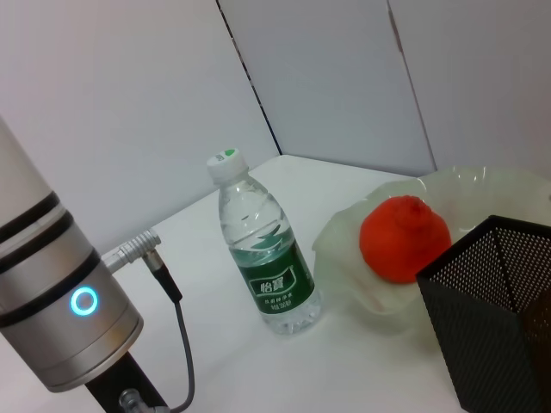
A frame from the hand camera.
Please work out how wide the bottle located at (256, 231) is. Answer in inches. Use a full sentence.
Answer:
The real-world width of the bottle located at (256, 231) is close to 2.3 in.
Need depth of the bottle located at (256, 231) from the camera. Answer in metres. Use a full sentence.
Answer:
The range from the camera to the bottle located at (256, 231) is 0.449 m.
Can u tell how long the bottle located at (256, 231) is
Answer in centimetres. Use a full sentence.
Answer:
At its longest, the bottle located at (256, 231) measures roughly 18.0 cm.
